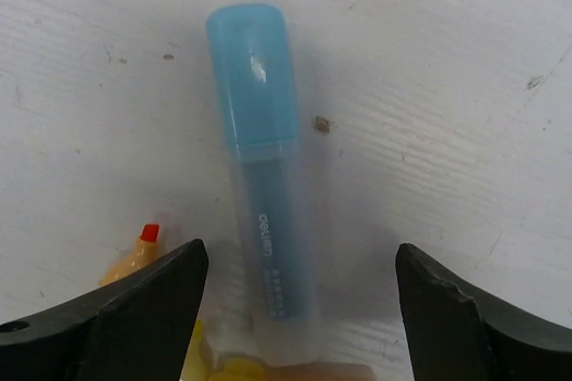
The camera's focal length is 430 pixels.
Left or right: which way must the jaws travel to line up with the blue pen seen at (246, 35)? left
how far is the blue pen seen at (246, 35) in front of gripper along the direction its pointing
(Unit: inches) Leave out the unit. 1.3
